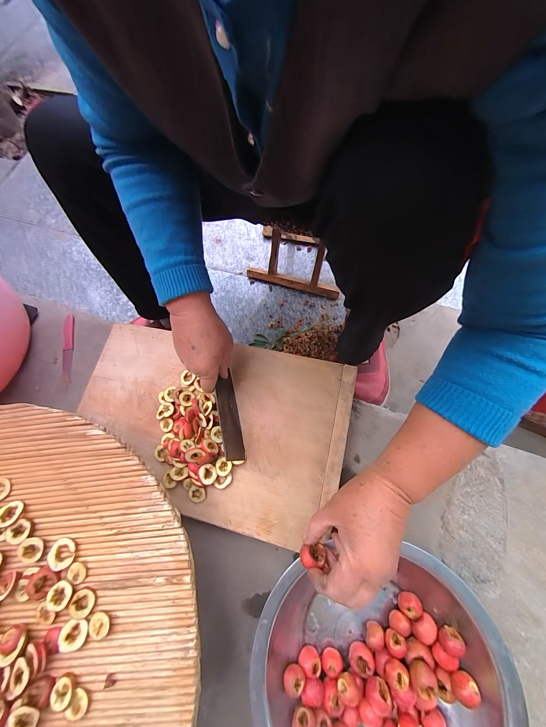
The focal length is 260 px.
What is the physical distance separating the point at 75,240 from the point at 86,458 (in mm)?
932

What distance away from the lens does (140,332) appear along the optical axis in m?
0.491

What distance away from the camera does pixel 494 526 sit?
1.217ft

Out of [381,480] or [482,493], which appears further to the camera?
[482,493]

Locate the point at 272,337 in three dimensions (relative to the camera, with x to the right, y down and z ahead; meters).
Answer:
(-0.002, -0.071, 0.703)

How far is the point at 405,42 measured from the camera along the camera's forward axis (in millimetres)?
119

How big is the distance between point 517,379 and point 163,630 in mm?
425

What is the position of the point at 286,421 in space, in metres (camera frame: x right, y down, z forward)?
(0.021, 0.093, 0.411)

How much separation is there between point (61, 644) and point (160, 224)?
0.463 meters

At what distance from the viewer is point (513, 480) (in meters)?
0.384

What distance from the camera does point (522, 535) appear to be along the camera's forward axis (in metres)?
0.363

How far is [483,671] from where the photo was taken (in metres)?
0.290

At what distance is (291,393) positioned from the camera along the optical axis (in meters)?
0.422

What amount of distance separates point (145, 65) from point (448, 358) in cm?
37.7

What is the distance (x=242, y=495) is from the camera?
386 mm

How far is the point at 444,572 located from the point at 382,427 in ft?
0.609

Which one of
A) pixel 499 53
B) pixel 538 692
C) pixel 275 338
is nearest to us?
pixel 499 53

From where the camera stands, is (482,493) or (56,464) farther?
(482,493)

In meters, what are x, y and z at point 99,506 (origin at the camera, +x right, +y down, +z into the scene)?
(-0.209, 0.173, 0.310)

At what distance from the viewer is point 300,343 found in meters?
0.678

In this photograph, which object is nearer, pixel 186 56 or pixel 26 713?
pixel 186 56

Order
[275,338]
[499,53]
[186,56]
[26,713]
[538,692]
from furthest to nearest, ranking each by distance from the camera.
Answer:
[275,338], [538,692], [26,713], [186,56], [499,53]

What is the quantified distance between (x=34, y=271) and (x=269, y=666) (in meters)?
1.226
